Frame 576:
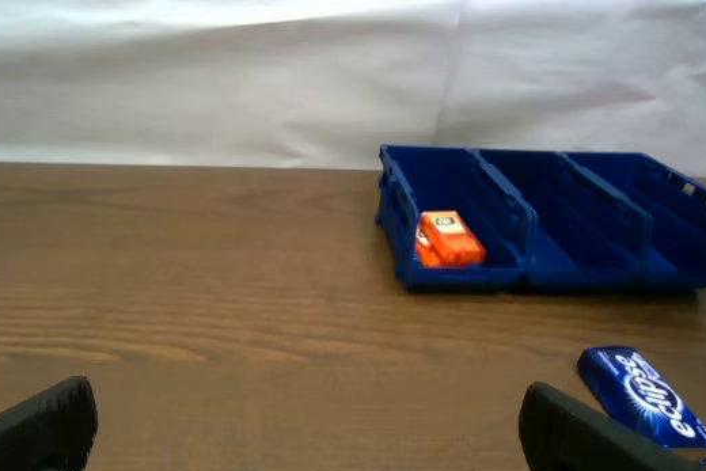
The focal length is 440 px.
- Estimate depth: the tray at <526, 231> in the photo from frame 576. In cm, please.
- Approximately 35.9 cm.
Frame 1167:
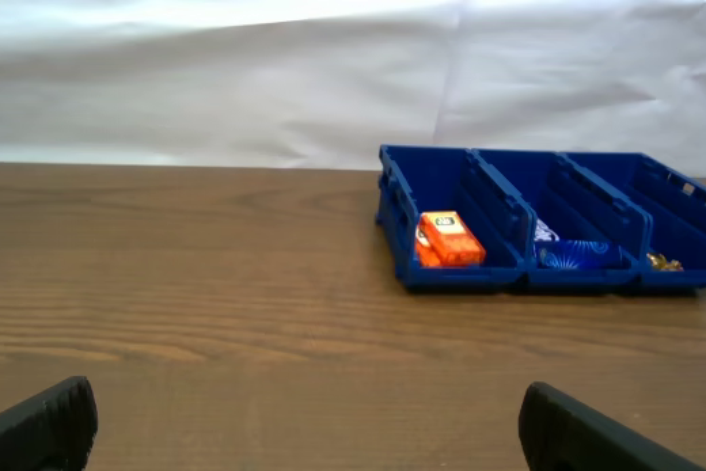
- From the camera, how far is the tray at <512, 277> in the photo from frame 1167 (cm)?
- 36.9 cm, roughly.
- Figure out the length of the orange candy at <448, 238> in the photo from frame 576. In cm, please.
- My estimate is 6.0 cm.
